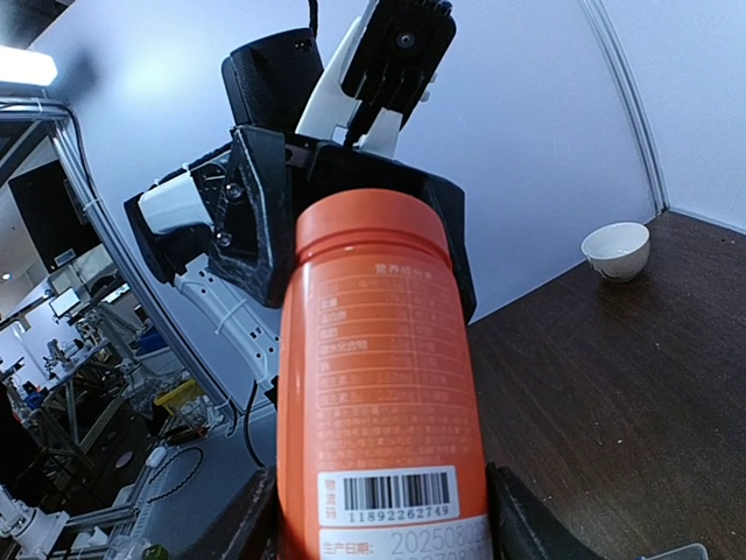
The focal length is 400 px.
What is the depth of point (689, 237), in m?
0.54
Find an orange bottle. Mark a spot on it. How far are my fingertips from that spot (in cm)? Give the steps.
Where the fingertips would meet: pixel (384, 489), depth: about 9.2 cm
Orange bottle: pixel (381, 455), depth: about 7.1 cm
Ahead = object depth - fingertip depth = 7.1 - 9.2 = -2.1 cm
Right of the fingertips: about -0.1 cm
Down from the fingertips: about -2.0 cm
Straight-line distance = sqrt(ahead^2 + right^2 + down^2) = sqrt((-2.1)^2 + (-0.1)^2 + (-2.0)^2) = 2.9 cm
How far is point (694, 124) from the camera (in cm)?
50.1
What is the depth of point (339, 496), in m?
0.07
